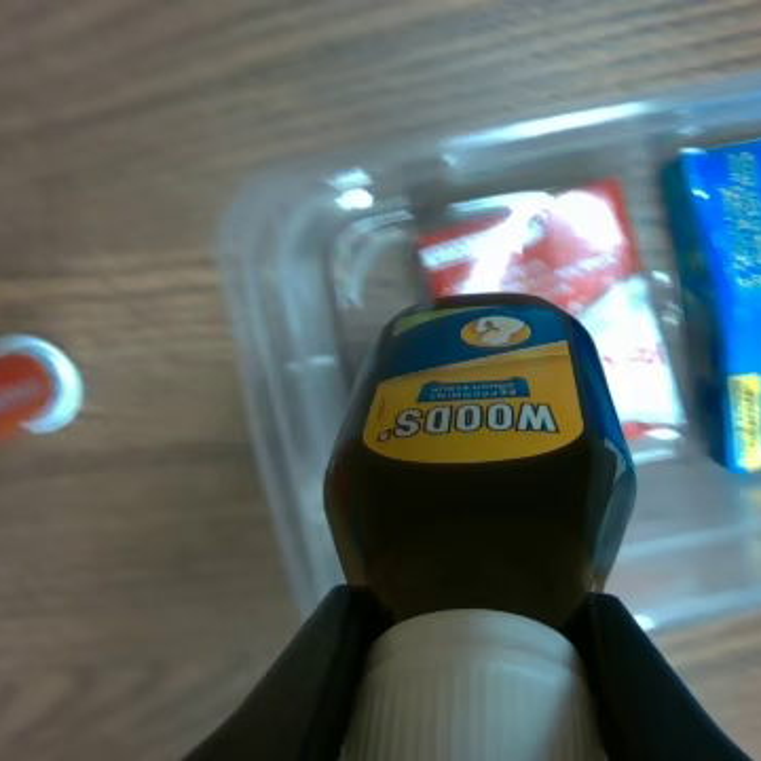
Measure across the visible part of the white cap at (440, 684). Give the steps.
Physical size: about 2.5 cm
Edge pixels: (360, 684), (586, 684)
Apparent size = 586 - 360 = 226 px
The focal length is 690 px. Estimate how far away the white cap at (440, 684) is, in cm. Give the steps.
Distance from the camera = focal length * physical size / apparent size = 690 * 2.5 / 226 = 7.6 cm
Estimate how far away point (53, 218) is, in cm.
24.7
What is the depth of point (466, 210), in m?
0.23
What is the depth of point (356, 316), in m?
0.26
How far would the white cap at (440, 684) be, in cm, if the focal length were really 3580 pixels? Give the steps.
Distance from the camera = focal length * physical size / apparent size = 3580 * 2.5 / 226 = 39.6 cm
